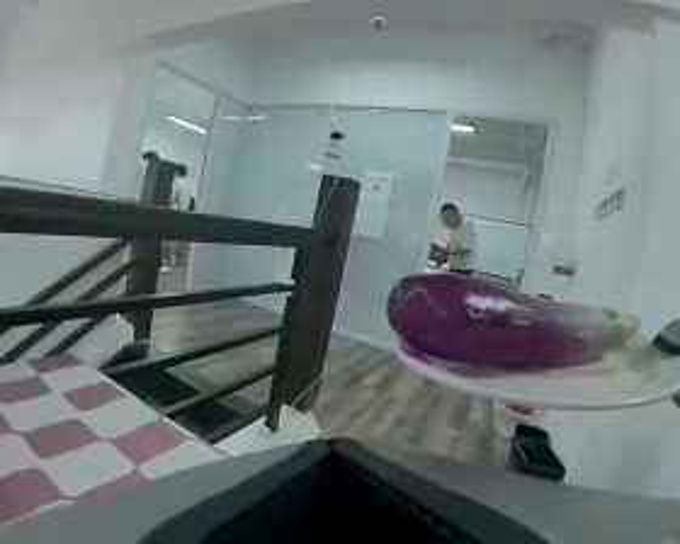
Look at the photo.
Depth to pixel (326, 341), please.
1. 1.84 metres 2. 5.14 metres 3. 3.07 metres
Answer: 1
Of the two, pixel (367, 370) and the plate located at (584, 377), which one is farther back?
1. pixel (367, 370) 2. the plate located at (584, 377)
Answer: 1
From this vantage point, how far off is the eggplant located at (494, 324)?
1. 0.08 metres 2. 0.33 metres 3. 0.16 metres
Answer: 3
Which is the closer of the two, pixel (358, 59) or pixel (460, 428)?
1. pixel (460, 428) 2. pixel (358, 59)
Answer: 1
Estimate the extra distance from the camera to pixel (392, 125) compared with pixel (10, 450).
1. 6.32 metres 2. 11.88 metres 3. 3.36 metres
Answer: 3
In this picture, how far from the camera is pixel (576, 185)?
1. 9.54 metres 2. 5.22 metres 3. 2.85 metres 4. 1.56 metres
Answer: 3
